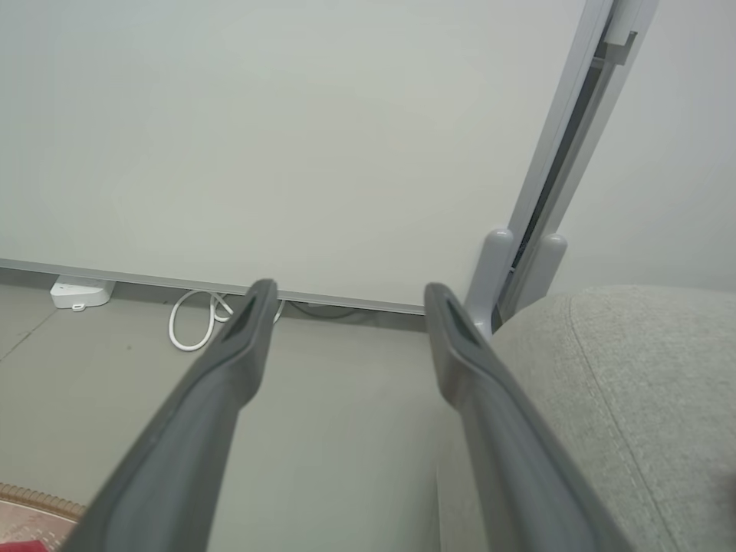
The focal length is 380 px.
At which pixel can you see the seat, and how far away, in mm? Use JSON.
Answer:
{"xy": [670, 368], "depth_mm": 208}

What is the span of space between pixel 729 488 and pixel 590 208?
1.486 ft

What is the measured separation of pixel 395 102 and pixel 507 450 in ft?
1.521

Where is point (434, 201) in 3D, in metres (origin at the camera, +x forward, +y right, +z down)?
(0.532, 0.093, -0.106)

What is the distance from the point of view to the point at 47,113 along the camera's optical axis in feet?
1.558

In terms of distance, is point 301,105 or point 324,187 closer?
point 301,105

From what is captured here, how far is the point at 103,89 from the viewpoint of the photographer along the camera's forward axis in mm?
456

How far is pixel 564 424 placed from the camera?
0.211 meters

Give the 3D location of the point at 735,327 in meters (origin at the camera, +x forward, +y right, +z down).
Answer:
(0.233, 0.230, 0.032)

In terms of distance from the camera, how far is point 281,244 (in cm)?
58.2

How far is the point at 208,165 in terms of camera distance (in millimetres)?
513

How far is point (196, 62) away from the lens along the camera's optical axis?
438 mm

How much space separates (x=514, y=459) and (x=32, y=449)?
0.630 meters

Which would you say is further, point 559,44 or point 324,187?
point 324,187

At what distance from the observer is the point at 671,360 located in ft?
0.695

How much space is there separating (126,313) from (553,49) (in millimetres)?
763

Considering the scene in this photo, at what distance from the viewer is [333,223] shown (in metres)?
0.558

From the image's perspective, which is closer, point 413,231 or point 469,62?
point 469,62
